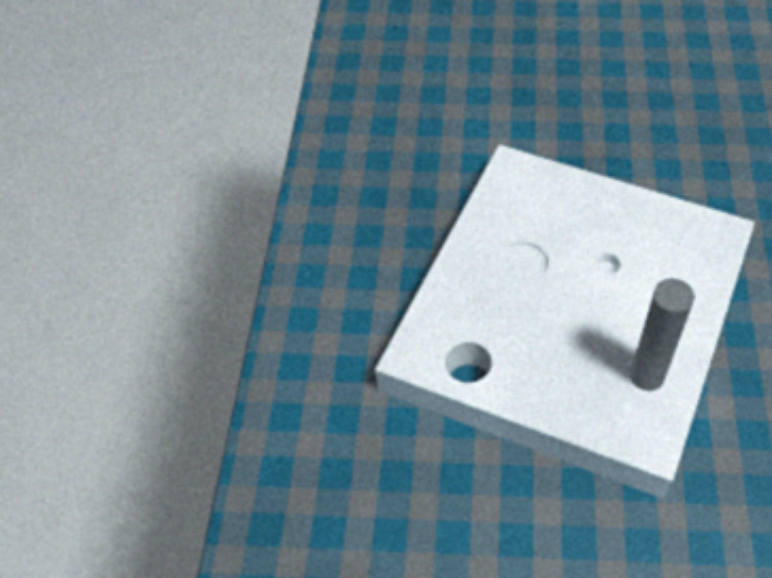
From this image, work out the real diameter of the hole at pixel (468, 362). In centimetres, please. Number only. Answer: 2.1
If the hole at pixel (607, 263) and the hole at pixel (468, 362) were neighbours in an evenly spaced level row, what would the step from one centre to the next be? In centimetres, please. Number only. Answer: 8.3
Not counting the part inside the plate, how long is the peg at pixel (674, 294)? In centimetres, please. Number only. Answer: 6.1
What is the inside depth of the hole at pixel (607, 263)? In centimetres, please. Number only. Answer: 0.7
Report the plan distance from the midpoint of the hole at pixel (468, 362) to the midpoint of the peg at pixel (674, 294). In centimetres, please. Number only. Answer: 7.7
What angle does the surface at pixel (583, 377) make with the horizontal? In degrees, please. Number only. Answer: 0
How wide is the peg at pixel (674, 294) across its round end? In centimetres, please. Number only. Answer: 1.5
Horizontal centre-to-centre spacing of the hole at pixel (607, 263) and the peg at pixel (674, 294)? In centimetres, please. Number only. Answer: 6.1
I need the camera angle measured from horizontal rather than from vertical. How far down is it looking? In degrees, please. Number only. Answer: 55
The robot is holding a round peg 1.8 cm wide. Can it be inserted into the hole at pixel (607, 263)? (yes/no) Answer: No
